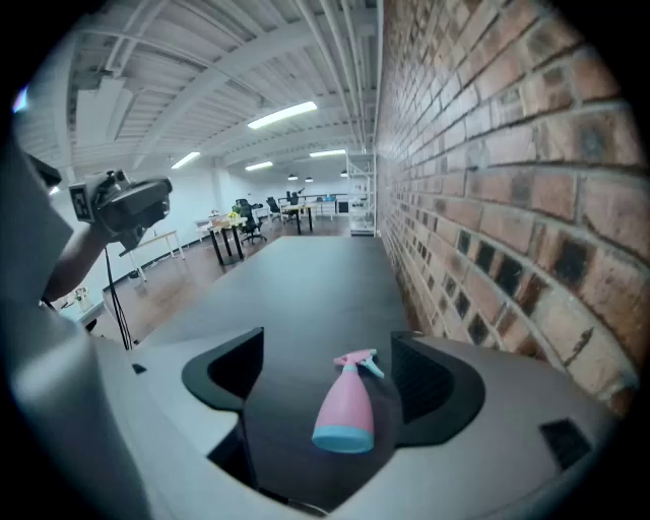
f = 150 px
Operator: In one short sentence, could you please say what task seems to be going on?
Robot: The gripper seems to be about to pick up, or to have just put down, a pink and blue spray bottle.
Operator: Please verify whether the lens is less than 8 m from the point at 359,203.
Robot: yes
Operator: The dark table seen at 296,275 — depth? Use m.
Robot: roughly 0.7 m
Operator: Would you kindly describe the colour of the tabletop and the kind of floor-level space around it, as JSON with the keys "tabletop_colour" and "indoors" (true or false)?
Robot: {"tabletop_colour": "dark grey", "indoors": true}
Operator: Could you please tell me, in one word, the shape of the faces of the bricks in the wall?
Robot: Rectangular
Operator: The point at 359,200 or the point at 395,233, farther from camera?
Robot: the point at 359,200
